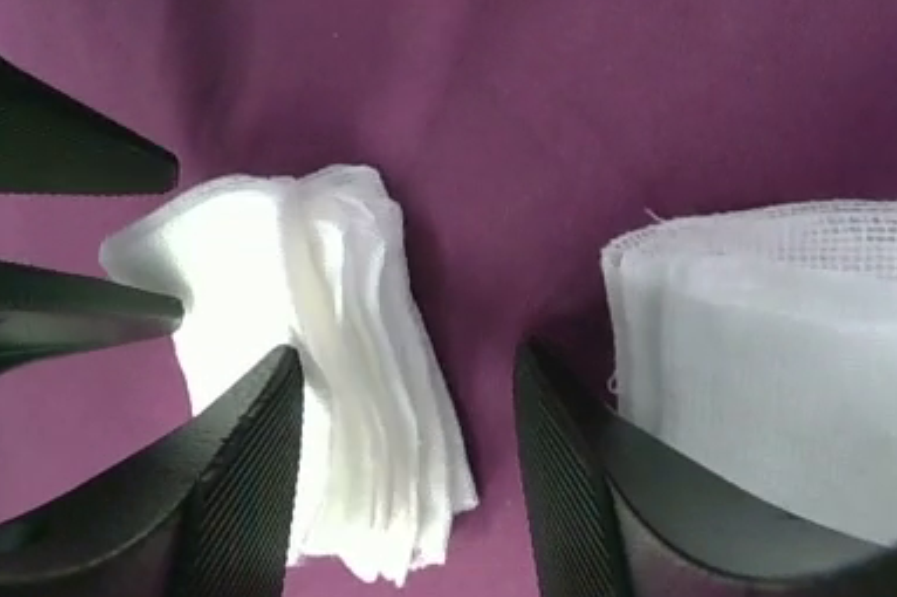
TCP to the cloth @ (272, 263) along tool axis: 1.2 centimetres
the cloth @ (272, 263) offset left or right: Left: 2.2 centimetres
